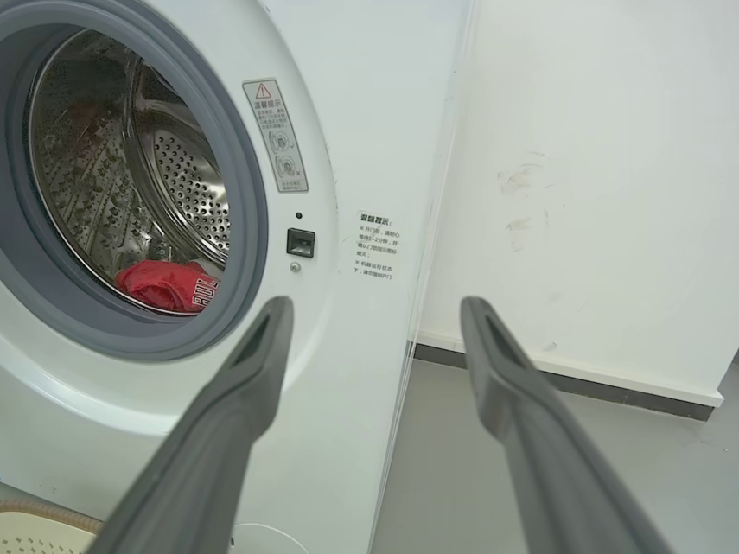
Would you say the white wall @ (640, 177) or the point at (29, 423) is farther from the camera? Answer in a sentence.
That's the white wall @ (640, 177).
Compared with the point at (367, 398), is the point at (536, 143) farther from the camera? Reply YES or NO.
YES
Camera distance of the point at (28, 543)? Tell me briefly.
Around 456 mm.
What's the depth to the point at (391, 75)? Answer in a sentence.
It's about 266 mm away.
